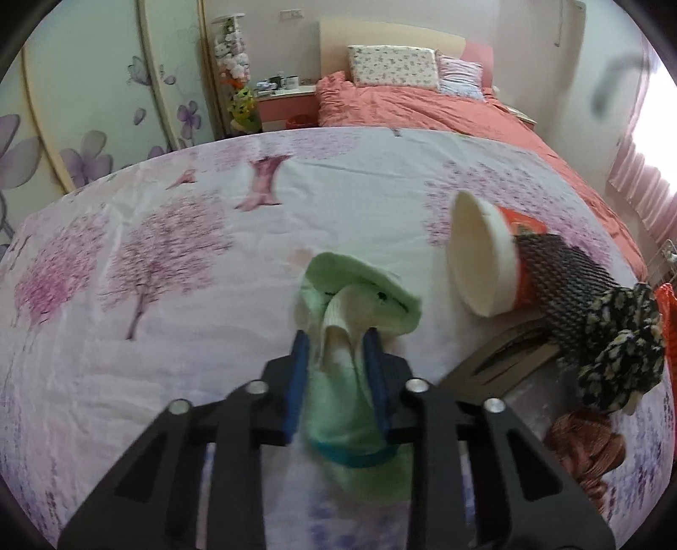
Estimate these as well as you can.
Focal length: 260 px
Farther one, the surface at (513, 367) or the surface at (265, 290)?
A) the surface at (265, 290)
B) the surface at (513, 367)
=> A
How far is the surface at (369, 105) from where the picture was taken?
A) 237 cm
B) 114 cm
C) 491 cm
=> B
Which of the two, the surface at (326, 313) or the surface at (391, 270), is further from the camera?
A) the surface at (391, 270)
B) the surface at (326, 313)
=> A
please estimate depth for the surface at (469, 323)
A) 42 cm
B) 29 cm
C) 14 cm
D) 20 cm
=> C
